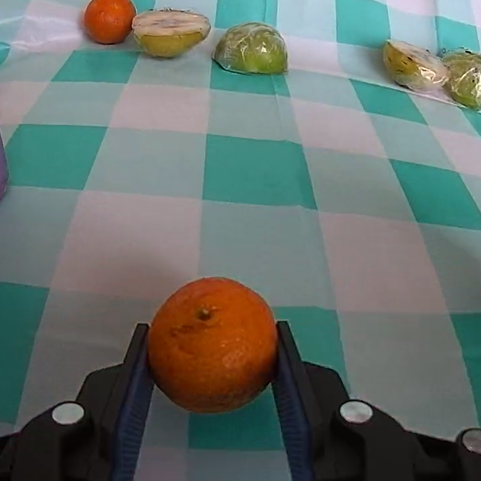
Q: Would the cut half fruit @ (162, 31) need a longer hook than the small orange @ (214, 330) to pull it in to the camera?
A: Yes
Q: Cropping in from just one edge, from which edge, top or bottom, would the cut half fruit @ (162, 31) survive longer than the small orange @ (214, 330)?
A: Bottom
